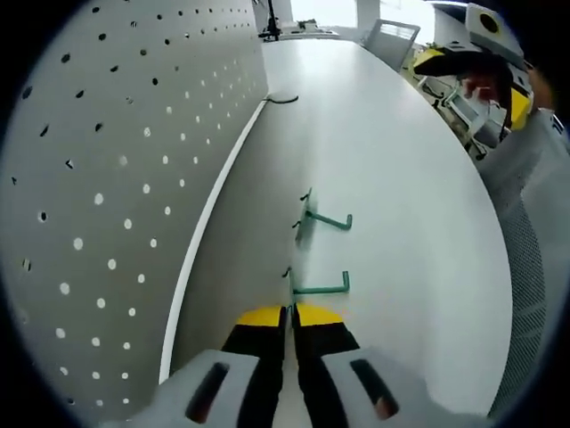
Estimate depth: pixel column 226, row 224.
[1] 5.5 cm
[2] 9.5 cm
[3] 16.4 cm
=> 3
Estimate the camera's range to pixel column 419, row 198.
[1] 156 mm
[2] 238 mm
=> 1
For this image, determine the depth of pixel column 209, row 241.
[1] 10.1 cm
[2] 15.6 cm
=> 2
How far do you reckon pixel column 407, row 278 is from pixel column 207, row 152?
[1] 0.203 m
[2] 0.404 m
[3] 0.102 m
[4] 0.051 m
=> 1
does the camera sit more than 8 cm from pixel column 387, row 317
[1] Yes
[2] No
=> 1
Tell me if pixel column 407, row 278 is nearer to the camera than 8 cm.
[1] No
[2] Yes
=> 1
